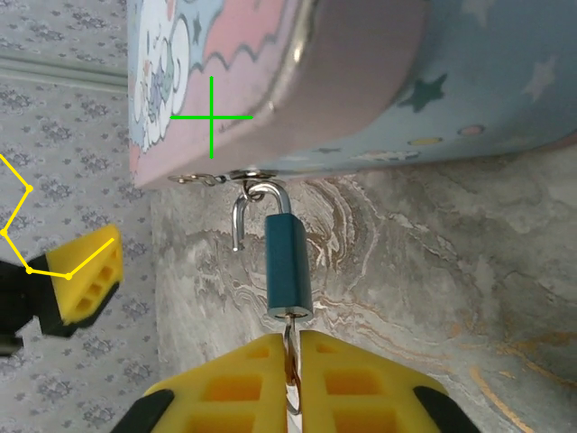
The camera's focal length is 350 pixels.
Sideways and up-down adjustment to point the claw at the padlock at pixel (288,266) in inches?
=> 0.0 to the left; 0.9 up
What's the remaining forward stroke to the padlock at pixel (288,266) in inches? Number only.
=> 0.2
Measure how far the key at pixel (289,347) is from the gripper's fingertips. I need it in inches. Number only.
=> 0.4
